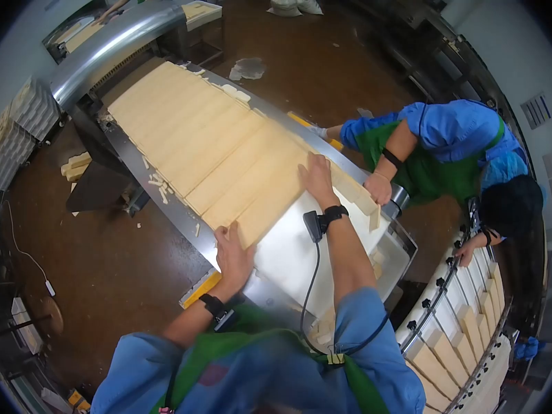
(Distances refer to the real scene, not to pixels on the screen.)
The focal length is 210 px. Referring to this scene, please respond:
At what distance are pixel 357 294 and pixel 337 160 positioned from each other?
52.0 centimetres

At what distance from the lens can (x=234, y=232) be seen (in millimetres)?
515

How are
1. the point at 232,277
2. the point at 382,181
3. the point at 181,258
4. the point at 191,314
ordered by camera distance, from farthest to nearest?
the point at 181,258, the point at 382,181, the point at 232,277, the point at 191,314

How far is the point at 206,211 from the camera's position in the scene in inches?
22.28

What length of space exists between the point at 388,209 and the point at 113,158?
1.382 meters

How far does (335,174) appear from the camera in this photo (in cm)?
64.0

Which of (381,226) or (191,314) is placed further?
(381,226)

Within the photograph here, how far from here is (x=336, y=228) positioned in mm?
430

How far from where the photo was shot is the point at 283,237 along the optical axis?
24.24 inches

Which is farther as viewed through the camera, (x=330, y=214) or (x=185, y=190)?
(x=185, y=190)

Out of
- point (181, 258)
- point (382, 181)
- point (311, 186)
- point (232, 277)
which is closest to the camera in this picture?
point (232, 277)

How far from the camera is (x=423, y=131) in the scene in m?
0.514

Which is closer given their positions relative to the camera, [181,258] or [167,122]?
[167,122]

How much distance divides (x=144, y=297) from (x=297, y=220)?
4.916 ft

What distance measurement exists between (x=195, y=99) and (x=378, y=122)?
0.889m

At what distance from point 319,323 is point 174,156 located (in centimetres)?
68.5

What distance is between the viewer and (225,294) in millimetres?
436

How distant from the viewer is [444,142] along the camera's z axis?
19.29 inches

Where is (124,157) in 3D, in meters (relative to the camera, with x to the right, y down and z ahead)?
(-0.626, -0.211, 0.696)

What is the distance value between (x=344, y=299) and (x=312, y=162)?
14.97 inches

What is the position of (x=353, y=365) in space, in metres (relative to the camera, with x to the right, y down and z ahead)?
(0.101, 0.207, 0.206)

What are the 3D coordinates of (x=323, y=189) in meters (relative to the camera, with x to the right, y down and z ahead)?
(0.120, -0.044, 0.523)

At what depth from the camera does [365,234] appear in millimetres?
640
